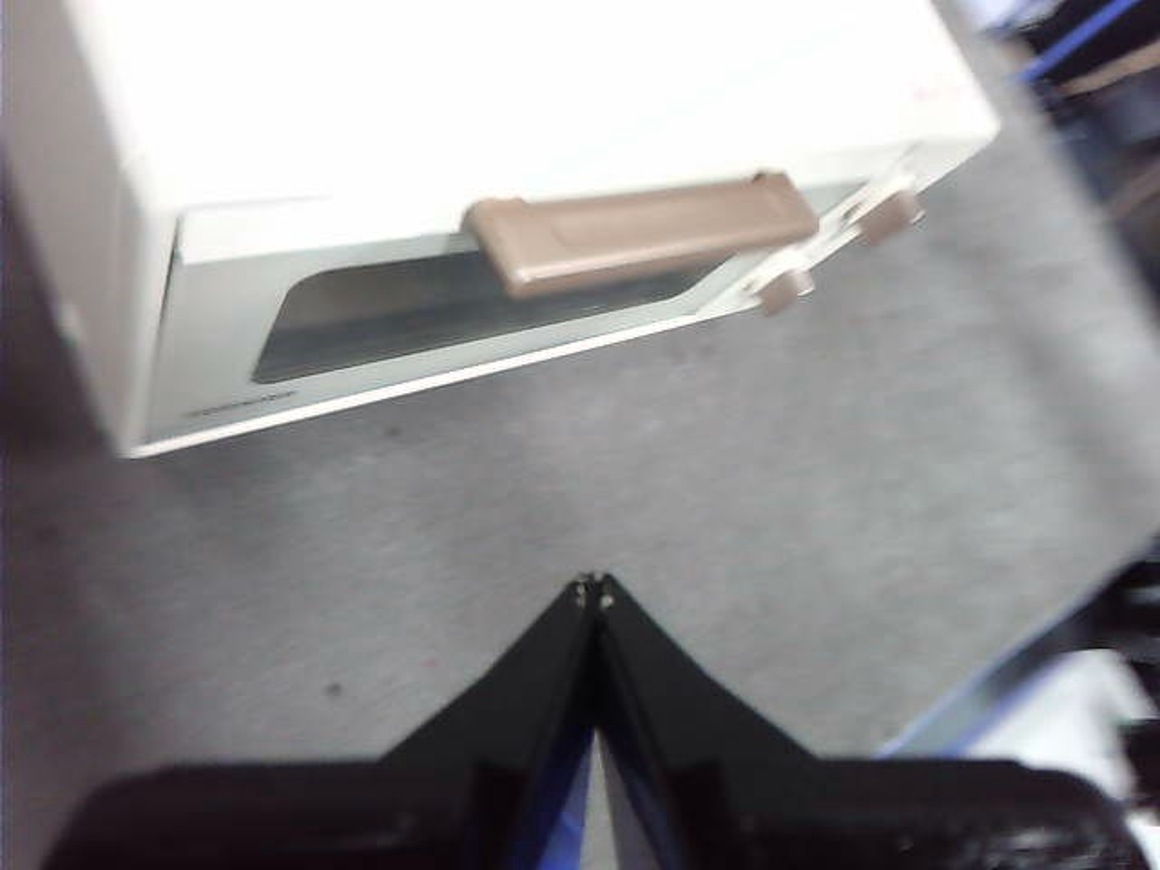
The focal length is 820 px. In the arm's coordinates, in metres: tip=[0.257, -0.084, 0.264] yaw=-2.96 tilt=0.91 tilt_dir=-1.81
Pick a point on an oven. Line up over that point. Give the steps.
Oven: at (454, 111)
Where the gripper would land: (296, 762)
Error right in the picture ≈ -0.017 m, after correcting for the viewing angle (in raw pixels, the point is right of the landing spot)
Error up in the picture ≈ 0.144 m
Picture right, in the arm's axes = (cos(yaw), sin(yaw)) = (cos(-2.96), sin(-2.96)) = (-0.984, -0.181)
Picture up, in the arm's axes = (-sin(yaw), cos(yaw)) = (0.181, -0.984)
Move = error right * picture right + error up * picture up = -0.017 * (-0.984, -0.181) + 0.144 * (0.181, -0.984) = (0.043, -0.139) m
Target = tip + move = (0.257, -0.084) + (0.043, -0.139) = (0.300, -0.223) m
Length of the move = sqrt(0.043^2 + (-0.139)^2) = 0.145 m
Already lined up (within 0.02 m)? 0.145 >= 0.02, so no
